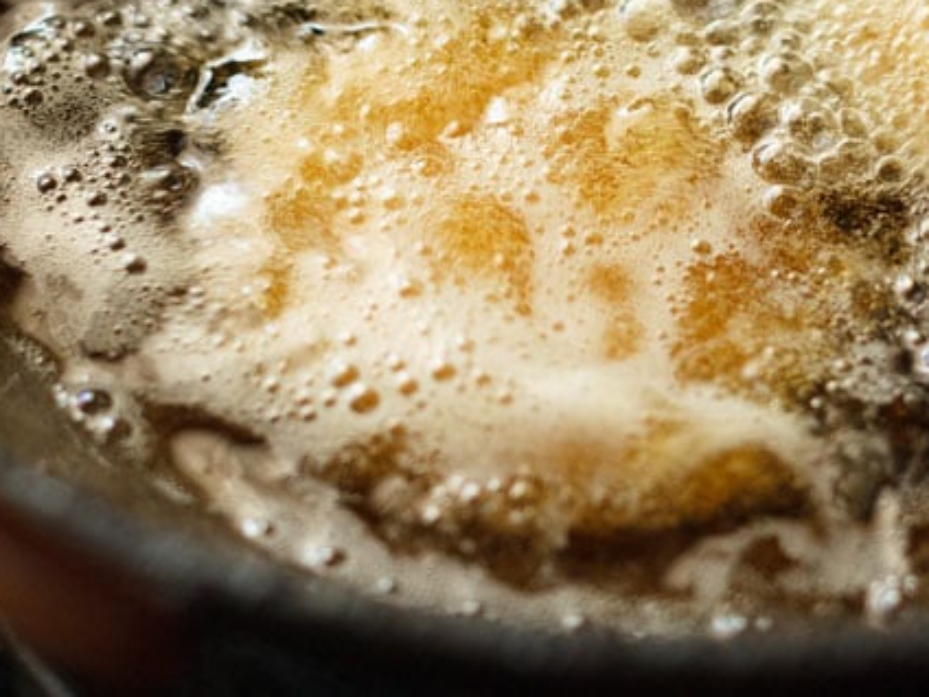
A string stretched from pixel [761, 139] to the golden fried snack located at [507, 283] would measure 1.6 inches.
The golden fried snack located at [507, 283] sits 13.0 inches from the camera.
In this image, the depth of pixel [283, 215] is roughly 13.3 inches.
